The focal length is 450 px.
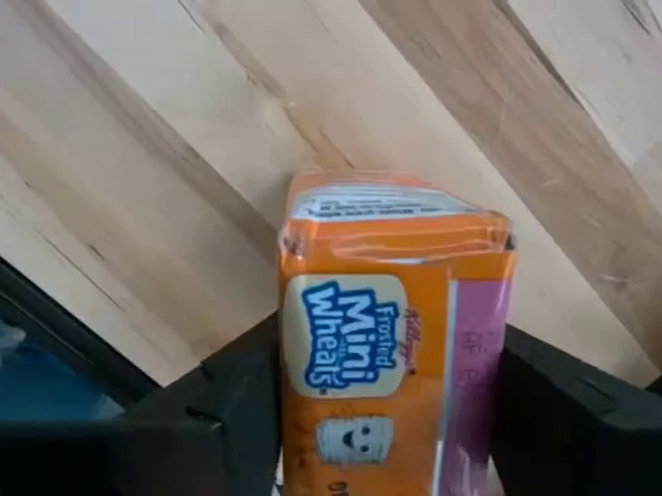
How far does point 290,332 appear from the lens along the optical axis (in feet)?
0.26

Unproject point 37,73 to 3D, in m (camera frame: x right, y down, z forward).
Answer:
(-0.117, -0.069, 0.179)

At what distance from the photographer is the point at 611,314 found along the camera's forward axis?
0.21 meters

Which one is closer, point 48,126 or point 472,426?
point 472,426

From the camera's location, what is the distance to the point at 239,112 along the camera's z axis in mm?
185

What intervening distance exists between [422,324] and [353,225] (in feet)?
0.07

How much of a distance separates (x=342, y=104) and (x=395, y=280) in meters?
0.13

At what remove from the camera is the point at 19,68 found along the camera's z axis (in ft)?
0.58

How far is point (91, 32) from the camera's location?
175 mm

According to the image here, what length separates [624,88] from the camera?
0.18m

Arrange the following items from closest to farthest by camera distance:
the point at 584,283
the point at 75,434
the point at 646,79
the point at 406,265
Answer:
the point at 75,434 < the point at 406,265 < the point at 646,79 < the point at 584,283

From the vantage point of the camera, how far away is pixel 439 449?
0.08 metres

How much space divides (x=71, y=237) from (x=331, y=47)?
0.454 feet

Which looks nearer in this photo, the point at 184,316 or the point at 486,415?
the point at 486,415

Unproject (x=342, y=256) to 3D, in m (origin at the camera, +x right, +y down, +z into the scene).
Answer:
(0.002, 0.002, 0.075)

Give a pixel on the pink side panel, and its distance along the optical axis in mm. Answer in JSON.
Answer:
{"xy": [477, 372], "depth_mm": 81}

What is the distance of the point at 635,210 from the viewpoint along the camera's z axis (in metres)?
0.20

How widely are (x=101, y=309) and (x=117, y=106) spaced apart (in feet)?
0.30
